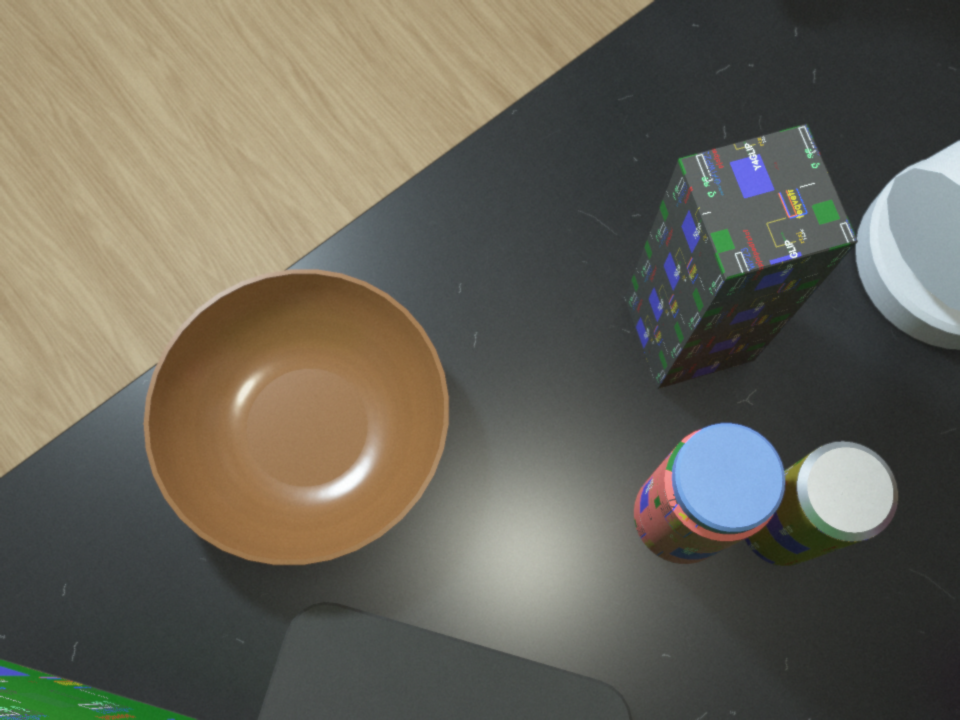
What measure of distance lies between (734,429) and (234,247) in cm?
117.6

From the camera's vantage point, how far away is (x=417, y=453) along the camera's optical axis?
0.671 metres

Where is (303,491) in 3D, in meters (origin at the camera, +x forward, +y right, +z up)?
(0.685, -0.114, -0.085)

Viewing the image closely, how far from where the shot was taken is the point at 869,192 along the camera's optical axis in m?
0.752

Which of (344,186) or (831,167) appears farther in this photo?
(344,186)

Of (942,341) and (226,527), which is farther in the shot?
(942,341)

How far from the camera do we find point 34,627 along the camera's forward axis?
26.12 inches

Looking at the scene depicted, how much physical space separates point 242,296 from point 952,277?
0.445 metres

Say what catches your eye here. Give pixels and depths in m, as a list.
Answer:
- box (735, 253): 0.518 m
- bowl (296, 417): 0.699 m

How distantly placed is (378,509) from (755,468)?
0.780ft

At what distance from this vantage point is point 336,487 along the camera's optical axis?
2.248ft

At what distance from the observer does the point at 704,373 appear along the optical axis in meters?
0.706

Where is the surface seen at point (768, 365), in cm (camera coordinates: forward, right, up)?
(71.5, 19.5, -0.4)

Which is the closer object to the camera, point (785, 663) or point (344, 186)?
point (785, 663)

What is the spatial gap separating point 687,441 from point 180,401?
32.5cm

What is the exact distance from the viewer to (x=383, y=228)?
743 millimetres

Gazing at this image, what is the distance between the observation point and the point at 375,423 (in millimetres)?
698

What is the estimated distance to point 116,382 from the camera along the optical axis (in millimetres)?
1536
